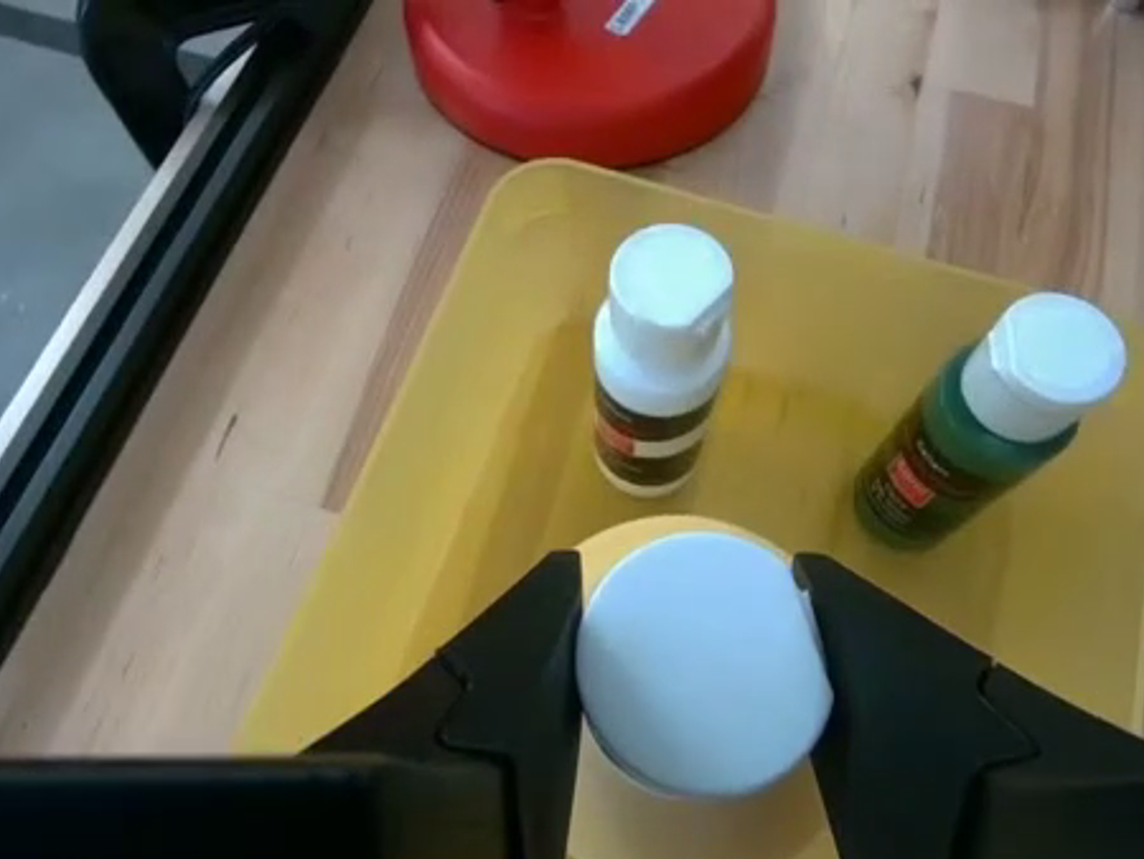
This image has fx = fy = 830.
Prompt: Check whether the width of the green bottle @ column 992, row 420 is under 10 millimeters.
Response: Nope

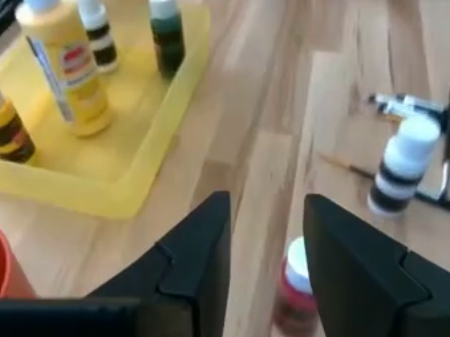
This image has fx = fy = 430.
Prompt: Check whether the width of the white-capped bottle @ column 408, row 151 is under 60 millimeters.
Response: Yep

